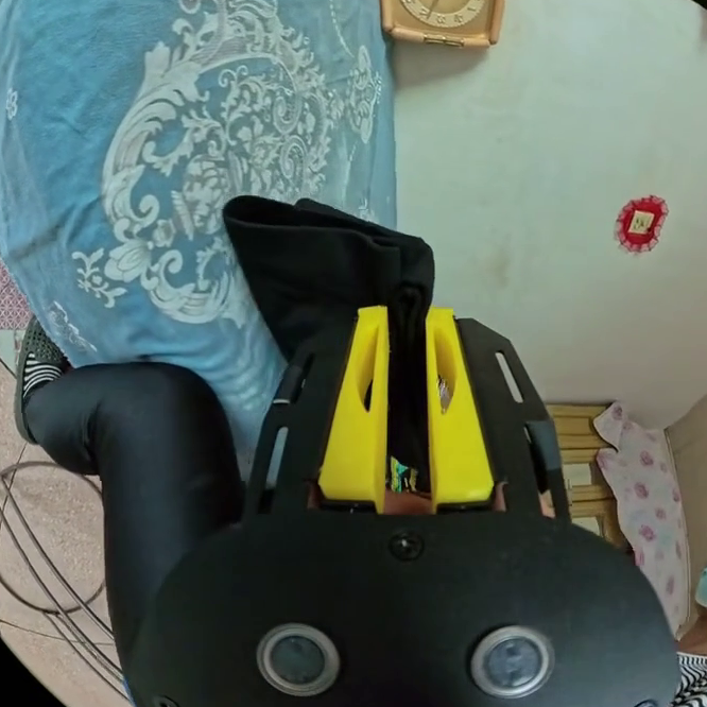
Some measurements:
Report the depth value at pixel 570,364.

67.9 in

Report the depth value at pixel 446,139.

38.3 in

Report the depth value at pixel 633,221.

35.0 in

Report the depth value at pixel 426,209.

49.4 in

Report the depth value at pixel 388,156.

38.1 in

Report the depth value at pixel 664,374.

58.3 in

